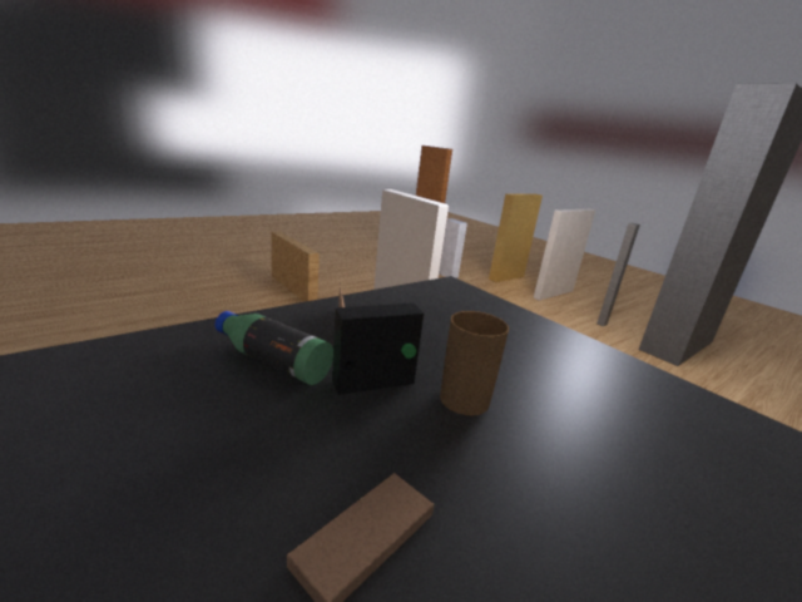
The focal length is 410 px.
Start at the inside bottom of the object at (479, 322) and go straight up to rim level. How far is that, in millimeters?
96
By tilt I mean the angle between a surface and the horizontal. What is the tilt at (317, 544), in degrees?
0
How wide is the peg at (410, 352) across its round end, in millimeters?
15
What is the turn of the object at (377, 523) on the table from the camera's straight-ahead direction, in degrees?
40
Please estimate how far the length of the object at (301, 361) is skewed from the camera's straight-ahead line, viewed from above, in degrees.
62
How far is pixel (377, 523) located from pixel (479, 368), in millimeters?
189
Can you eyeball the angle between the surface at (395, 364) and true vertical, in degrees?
0
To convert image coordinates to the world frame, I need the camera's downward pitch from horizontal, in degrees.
22
